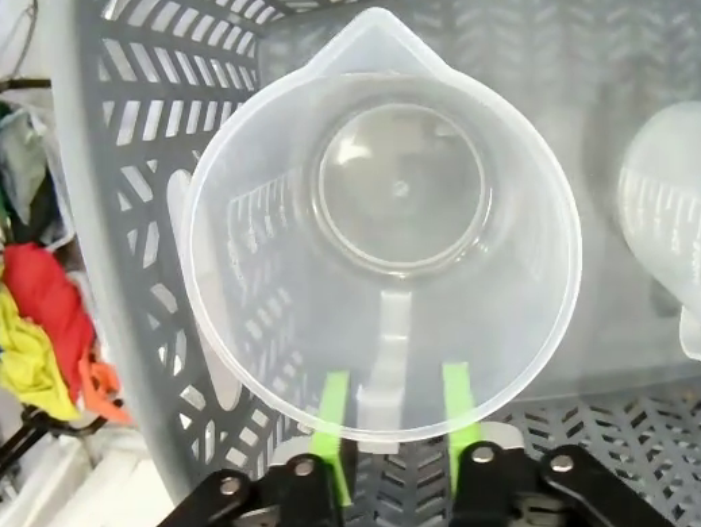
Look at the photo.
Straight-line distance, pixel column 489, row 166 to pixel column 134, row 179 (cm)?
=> Approximately 12.9cm.
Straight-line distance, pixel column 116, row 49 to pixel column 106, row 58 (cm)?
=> Approximately 0.5cm.
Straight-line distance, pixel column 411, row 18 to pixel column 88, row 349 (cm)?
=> Approximately 123.9cm.
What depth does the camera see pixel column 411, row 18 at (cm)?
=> It's 19.2cm away.
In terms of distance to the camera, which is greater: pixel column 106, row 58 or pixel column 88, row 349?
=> Pixel column 88, row 349.
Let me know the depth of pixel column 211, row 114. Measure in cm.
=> About 16.6cm from the camera.
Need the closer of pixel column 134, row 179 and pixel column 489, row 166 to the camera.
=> Pixel column 134, row 179, it seems.
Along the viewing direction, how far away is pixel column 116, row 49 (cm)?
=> Looks like 11.0cm.
